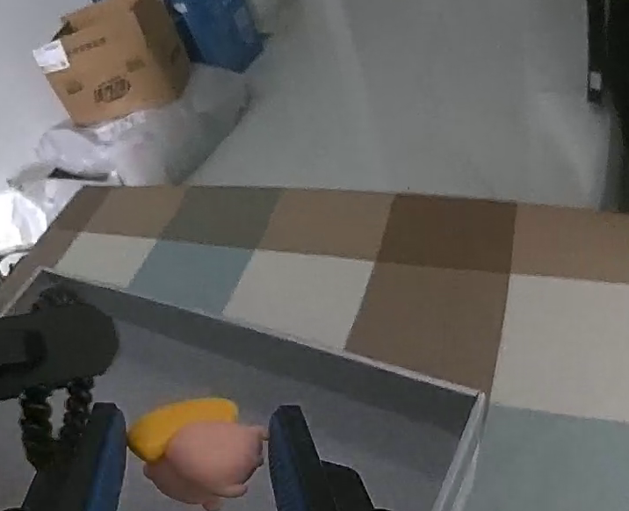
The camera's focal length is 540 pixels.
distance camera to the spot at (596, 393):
18.0cm
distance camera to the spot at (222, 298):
26.1cm
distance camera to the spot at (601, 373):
18.5cm
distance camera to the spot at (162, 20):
105.1cm
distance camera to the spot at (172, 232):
30.5cm
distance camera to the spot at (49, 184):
102.2cm
